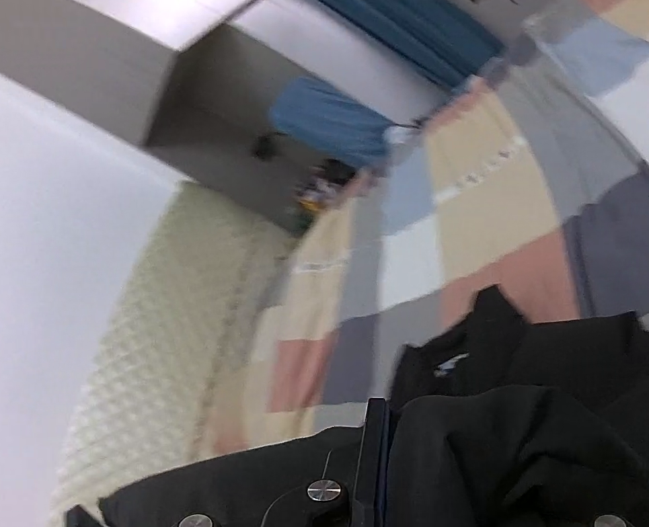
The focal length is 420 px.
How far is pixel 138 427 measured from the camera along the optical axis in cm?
99.7

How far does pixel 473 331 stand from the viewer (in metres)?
0.446

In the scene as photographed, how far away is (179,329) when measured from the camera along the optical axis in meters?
1.180

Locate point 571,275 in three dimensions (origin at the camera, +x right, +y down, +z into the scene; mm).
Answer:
(278, 10, 412)

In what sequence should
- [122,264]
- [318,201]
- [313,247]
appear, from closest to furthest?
[313,247] → [122,264] → [318,201]

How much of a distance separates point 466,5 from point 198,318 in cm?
194.0

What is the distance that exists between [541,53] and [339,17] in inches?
58.19

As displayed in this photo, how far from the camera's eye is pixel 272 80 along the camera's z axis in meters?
1.506

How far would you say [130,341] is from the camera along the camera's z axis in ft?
3.604

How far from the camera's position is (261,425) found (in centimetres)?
89.7

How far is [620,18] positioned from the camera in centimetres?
48.7

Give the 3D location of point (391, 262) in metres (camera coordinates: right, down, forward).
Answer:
(0.133, -0.002, 0.817)

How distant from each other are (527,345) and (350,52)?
66.62 inches

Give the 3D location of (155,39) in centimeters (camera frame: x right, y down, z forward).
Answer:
(-55.6, -70.2, 108.8)

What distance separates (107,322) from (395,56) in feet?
5.872

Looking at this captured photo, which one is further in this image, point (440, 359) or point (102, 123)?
point (102, 123)

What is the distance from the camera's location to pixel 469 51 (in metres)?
1.868

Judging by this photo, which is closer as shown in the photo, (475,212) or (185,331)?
(475,212)

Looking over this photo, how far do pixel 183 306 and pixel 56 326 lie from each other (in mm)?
431

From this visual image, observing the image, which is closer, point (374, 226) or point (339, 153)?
point (374, 226)

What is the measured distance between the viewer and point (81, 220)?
4.166 feet

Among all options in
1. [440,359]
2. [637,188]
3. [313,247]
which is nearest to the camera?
[637,188]

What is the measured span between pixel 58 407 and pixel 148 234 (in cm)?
66.9
